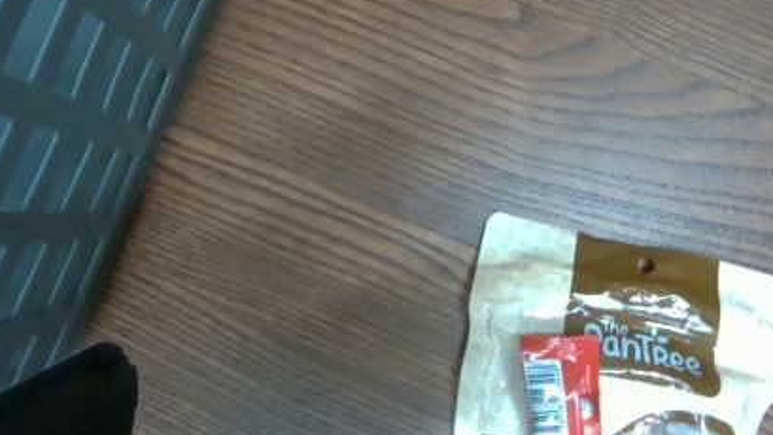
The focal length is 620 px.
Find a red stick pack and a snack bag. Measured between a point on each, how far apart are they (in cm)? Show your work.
Red stick pack: at (558, 356), depth ≈ 26.1 cm
Snack bag: at (694, 320), depth ≈ 27.7 cm
Difference across the image ≈ 6.5 cm
Depth difference = 27.7 - 26.1 = 1.6 cm
Straight-line distance = √(difference across the image² + depth difference²) = √(6.5² + 1.6²) = 6.7 cm
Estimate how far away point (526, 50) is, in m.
0.308
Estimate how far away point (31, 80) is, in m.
0.171
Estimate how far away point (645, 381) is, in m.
0.263
